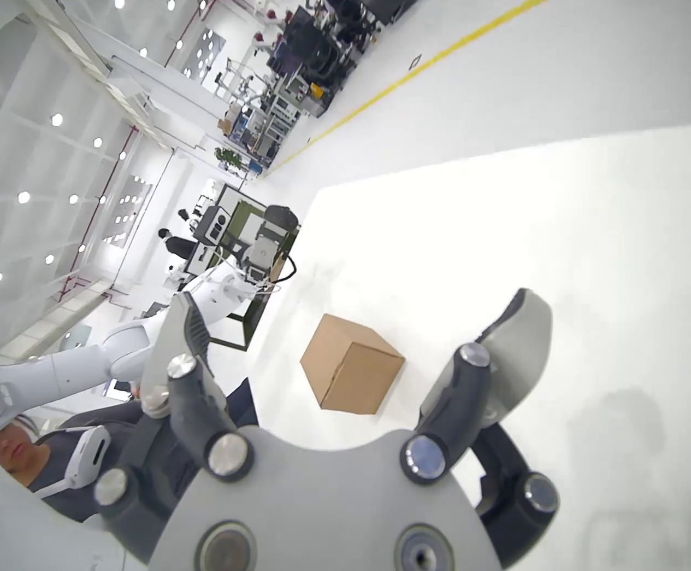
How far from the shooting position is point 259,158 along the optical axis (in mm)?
5610

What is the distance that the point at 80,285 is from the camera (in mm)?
5360

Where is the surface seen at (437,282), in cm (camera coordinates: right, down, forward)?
(11.1, -0.5, 32.0)

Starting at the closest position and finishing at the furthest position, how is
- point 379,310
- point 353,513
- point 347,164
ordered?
point 353,513 → point 379,310 → point 347,164

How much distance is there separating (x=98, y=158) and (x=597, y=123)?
834.6 cm

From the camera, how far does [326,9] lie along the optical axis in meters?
2.948

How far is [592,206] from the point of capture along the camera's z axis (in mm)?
207

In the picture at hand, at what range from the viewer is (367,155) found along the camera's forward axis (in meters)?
2.189

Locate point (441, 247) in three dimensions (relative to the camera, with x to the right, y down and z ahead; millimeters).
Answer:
(121, -50, 334)

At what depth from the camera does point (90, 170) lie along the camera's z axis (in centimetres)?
526.6

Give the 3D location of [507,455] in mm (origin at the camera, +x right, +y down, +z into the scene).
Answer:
(50, 52, 79)

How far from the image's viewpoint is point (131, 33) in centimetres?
395.5

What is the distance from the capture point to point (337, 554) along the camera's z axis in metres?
0.044

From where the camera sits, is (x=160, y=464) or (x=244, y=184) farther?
(x=244, y=184)

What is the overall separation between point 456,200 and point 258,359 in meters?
0.627

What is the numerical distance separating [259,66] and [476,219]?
21.506ft

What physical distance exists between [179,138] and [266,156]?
2.349 metres

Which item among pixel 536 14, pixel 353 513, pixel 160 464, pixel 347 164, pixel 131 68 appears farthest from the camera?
pixel 131 68

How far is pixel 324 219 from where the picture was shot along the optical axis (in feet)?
2.266

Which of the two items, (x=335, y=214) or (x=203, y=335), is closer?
(x=203, y=335)

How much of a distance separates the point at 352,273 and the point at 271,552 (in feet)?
1.484

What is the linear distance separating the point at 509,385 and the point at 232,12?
7715 millimetres

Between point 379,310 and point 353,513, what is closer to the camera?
point 353,513
